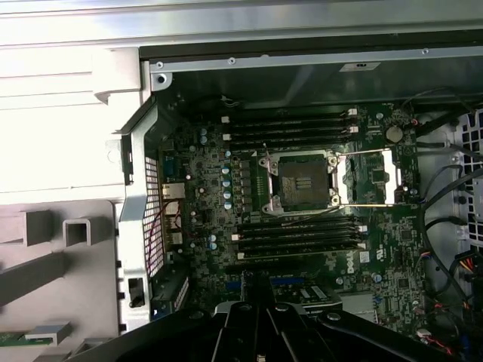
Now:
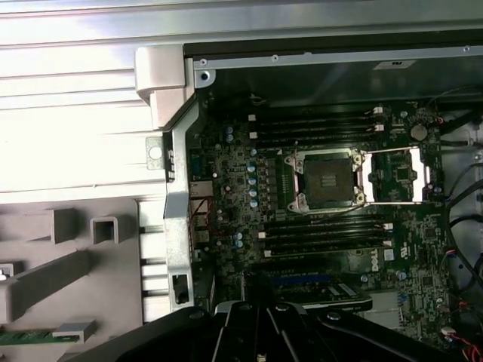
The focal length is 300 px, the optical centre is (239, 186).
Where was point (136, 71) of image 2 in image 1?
[93, 74]
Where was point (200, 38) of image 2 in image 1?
[175, 39]
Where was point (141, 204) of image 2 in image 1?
[116, 205]
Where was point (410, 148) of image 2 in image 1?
[382, 150]
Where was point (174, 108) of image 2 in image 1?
[131, 112]
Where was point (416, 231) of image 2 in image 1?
[392, 233]
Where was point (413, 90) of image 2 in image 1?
[386, 92]
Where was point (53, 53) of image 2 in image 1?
[28, 55]
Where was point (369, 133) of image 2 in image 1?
[344, 134]
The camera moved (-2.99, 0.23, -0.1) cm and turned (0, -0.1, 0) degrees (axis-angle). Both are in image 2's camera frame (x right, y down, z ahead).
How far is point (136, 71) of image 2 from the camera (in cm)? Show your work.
In image 1: (93, 74)
Lens distortion: small
Corrected for the turn = (93, 74) rotated by (0, 0.1, 0) degrees = (94, 74)
Disparity in x = 94 - 136 = -42 px
Pixels from centre = 94 - 239 = -145 px
Depth = (focal length * move right - pixels from centre * move ahead) / disparity = (300 * (-2.99) - (-145) * (-0.1)) / (-42) = (-897 - 14.5) / (-42) = -911.5 / (-42) = 21.7 cm
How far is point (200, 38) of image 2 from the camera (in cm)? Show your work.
In image 1: (175, 39)
Lens distortion: small
Corrected for the turn = (175, 39) rotated by (0, 0.1, 0) degrees = (176, 39)
Disparity in x = 176 - 200 = -24 px
Pixels from centre = 176 - 239 = -63 px
Depth = (focal length * move right - pixels from centre * move ahead) / disparity = (300 * (-2.99) - (-63) * (-0.1)) / (-24) = (-897 - 6.3) / (-24) = -903.3 / (-24) = 37.6 cm
